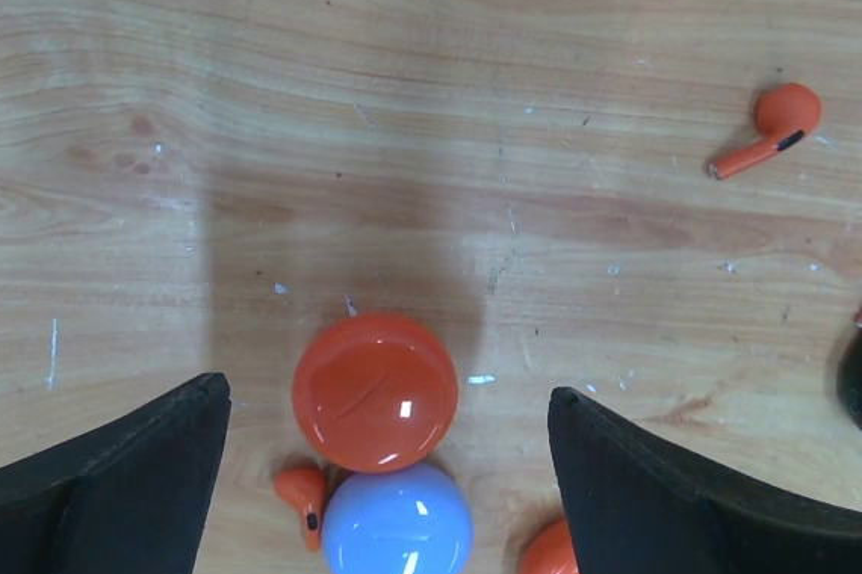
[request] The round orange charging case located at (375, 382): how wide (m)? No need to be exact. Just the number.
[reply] 0.05
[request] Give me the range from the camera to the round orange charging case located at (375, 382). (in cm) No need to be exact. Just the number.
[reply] 17
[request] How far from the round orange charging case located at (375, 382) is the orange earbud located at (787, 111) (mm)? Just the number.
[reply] 141
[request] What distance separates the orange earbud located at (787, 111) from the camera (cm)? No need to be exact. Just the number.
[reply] 17
